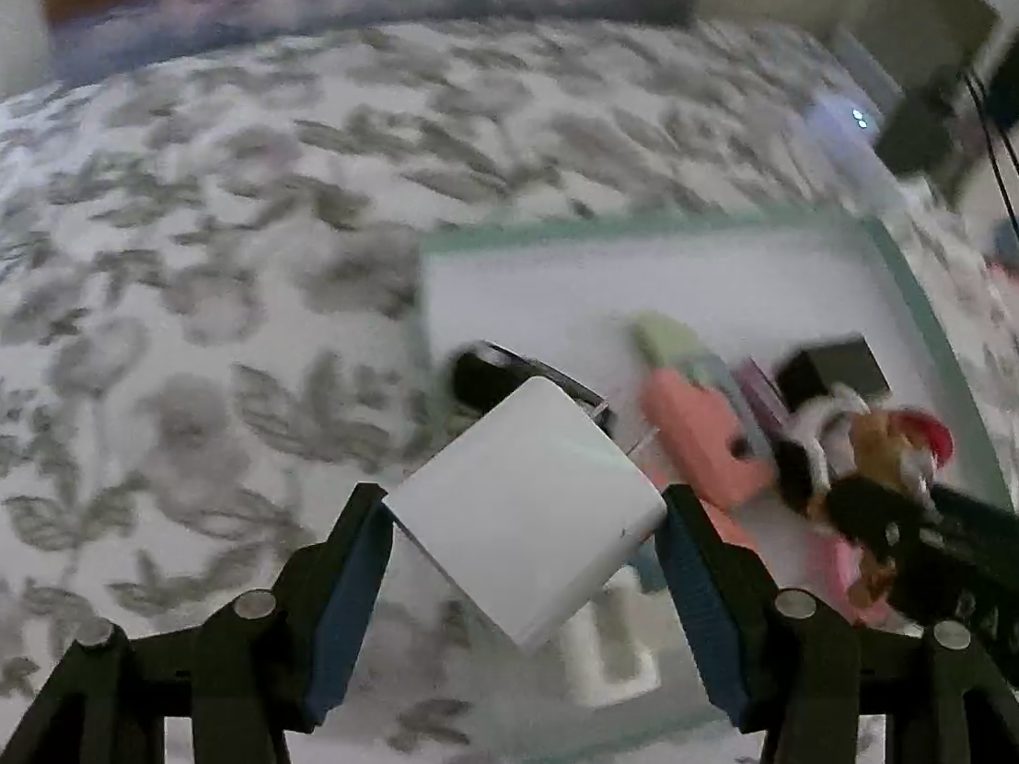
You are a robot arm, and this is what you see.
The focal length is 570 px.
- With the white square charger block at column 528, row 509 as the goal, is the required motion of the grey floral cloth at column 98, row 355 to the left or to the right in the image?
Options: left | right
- right
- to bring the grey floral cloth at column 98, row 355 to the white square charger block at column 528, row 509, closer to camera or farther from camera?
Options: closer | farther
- closer
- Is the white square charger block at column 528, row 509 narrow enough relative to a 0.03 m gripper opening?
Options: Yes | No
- No
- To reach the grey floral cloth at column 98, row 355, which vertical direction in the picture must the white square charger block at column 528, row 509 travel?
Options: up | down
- up
